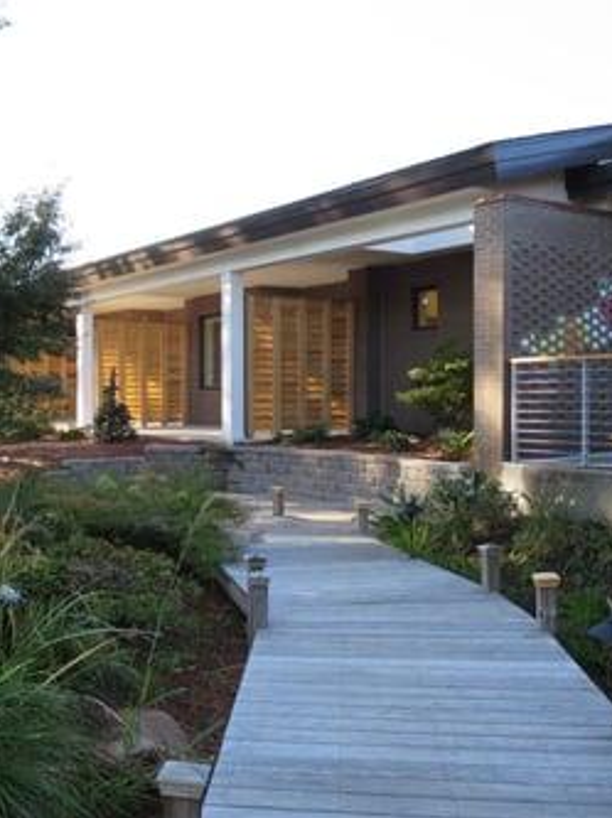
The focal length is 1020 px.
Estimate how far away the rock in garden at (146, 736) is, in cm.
416.2
